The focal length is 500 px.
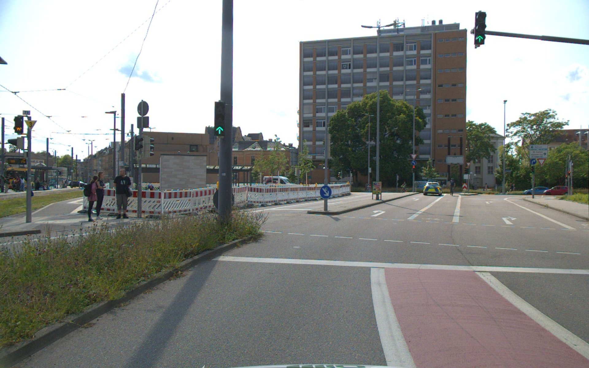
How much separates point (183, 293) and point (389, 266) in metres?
3.98

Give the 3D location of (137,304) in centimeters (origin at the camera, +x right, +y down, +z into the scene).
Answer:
(-192, 140, 589)

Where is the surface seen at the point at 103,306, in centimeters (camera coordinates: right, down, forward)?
(-213, 130, 539)

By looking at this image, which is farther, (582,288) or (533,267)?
(533,267)

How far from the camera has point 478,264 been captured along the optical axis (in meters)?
9.55

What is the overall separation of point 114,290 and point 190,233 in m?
3.10

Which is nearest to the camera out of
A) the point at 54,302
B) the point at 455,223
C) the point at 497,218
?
the point at 54,302

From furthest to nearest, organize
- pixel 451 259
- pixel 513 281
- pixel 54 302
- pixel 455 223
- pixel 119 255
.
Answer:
pixel 455 223, pixel 451 259, pixel 513 281, pixel 119 255, pixel 54 302

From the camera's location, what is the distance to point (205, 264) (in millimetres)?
8597

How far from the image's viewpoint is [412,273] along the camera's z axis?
8434mm

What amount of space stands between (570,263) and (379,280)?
187 inches

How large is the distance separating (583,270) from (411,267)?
10.7ft

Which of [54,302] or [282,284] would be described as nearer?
[54,302]

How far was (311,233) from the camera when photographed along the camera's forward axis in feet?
46.5

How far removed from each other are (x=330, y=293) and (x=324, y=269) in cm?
173

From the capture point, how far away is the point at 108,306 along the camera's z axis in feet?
17.8

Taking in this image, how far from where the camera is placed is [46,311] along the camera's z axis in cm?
458

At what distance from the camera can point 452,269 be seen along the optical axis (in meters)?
8.89

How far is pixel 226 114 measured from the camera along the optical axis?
40.5ft

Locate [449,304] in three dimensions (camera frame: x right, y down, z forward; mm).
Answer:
(1911, 1498, 6317)

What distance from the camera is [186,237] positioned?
9086mm

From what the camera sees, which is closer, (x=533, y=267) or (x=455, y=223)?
(x=533, y=267)

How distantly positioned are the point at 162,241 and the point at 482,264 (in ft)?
19.7
